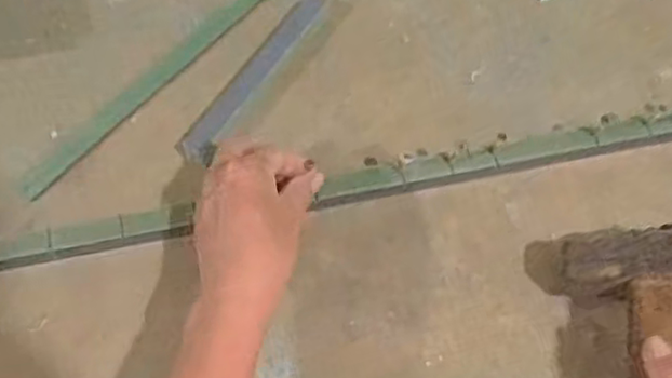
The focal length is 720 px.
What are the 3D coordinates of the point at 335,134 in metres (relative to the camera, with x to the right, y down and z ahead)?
(-0.001, -0.038, 0.524)

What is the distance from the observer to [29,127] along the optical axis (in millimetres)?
518

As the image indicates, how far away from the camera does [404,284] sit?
46.8 cm

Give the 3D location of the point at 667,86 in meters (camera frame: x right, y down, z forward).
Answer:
(0.250, -0.076, 0.556)

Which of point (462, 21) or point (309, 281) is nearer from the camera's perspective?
point (309, 281)

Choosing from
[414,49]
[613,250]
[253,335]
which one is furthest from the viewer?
[414,49]

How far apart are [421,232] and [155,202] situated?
7.16 inches

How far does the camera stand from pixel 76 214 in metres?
0.480

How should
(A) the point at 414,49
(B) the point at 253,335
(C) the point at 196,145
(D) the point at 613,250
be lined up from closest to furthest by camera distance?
1. (B) the point at 253,335
2. (D) the point at 613,250
3. (C) the point at 196,145
4. (A) the point at 414,49

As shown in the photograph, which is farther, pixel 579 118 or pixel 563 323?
pixel 579 118

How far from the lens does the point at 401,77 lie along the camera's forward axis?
1.799 feet

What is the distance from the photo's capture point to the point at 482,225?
1.592ft

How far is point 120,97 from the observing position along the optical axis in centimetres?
54.0

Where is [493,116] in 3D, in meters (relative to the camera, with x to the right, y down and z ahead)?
(0.114, -0.052, 0.533)

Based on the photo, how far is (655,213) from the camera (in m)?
0.504

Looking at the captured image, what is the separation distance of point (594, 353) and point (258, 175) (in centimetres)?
23.6

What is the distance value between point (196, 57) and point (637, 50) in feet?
1.127

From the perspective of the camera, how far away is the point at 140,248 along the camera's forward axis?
1.528ft

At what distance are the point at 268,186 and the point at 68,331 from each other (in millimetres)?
158

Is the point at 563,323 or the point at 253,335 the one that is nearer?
the point at 253,335

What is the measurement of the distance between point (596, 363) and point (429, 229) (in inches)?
5.29

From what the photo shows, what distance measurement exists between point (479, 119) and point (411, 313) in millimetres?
159

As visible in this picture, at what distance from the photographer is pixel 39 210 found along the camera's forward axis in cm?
48.1
